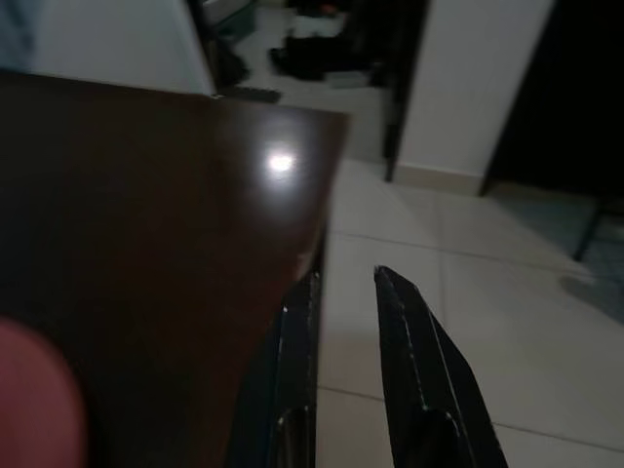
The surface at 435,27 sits 118.2 centimeters from the camera.
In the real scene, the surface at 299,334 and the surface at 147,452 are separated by 17.1 centimeters, point to point.
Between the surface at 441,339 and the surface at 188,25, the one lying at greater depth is the surface at 188,25.
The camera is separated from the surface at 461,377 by 7.3 centimeters.
